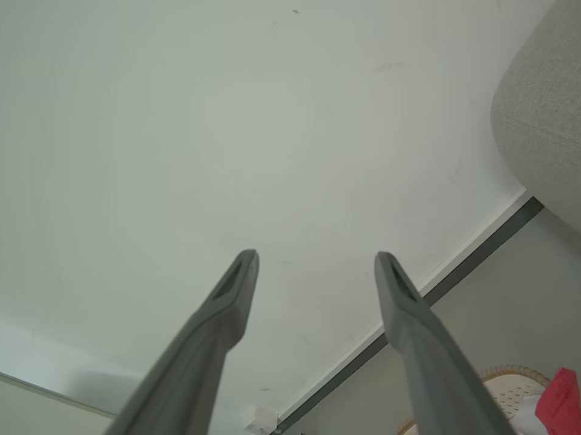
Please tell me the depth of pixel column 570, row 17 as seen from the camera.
258 millimeters
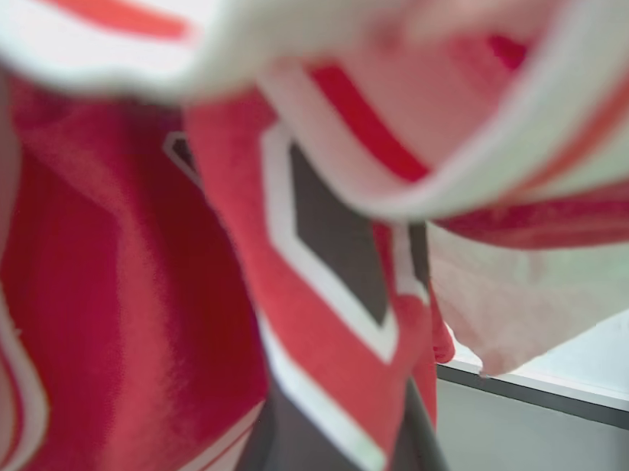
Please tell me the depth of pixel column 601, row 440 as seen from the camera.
496 millimeters
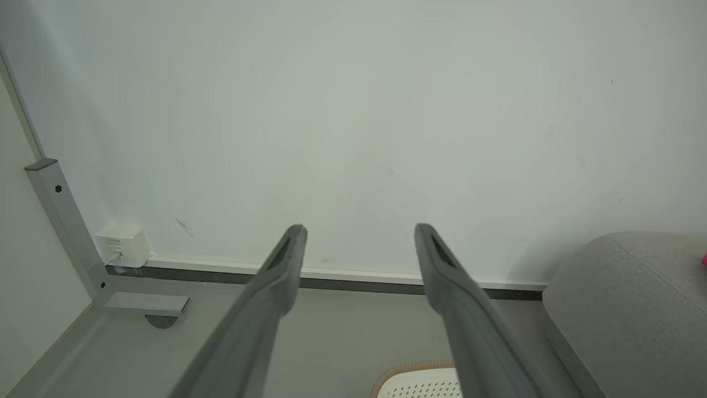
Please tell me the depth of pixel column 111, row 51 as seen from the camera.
458 millimeters
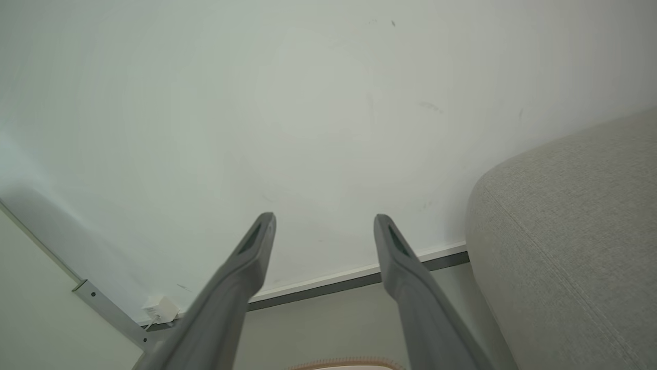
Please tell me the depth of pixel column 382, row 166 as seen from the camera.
564 millimeters
